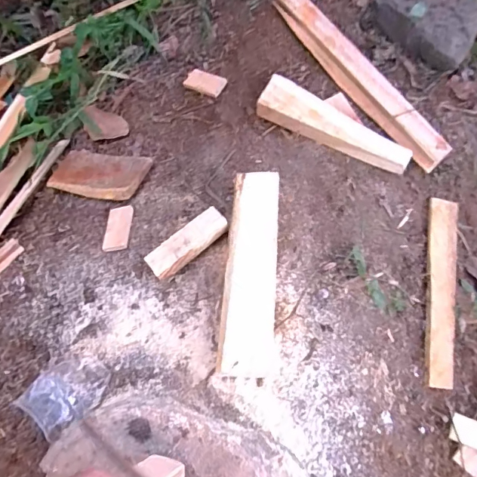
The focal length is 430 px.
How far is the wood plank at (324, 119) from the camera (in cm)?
66.4
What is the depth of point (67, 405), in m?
0.482
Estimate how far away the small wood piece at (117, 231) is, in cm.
62.8
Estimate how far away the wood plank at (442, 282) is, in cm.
64.7
